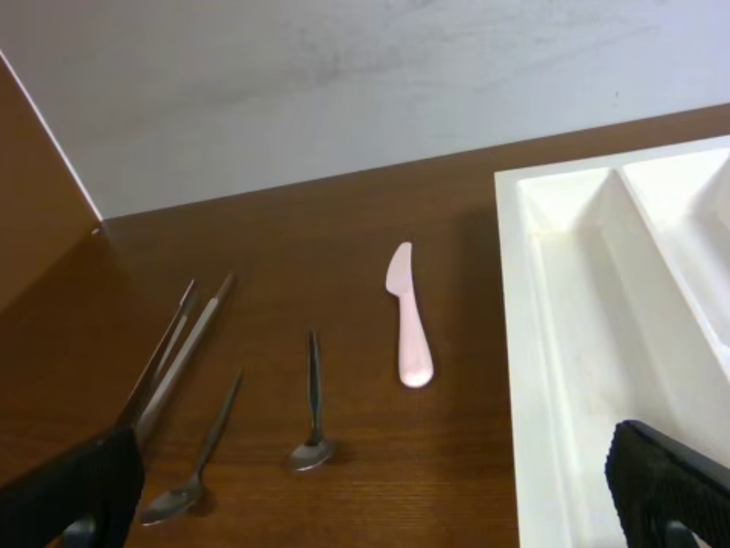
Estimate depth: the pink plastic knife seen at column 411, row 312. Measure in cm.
36.2 cm.
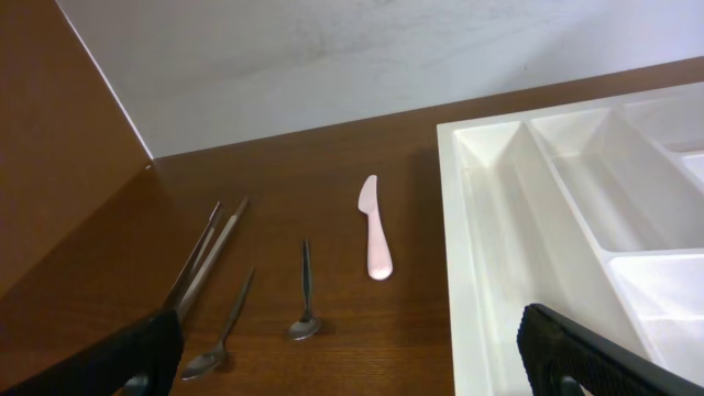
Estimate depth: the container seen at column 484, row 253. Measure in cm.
30.3 cm.
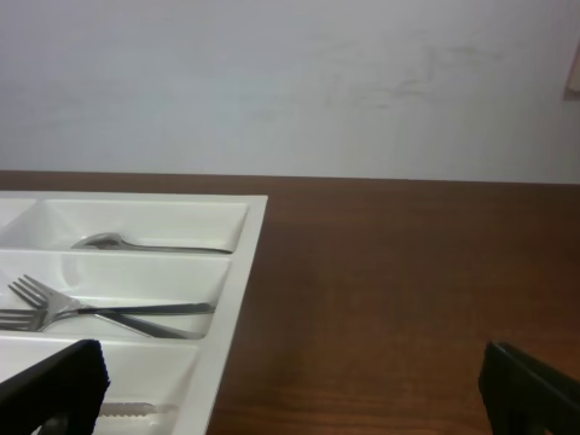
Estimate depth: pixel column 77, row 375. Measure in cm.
8.4 cm.
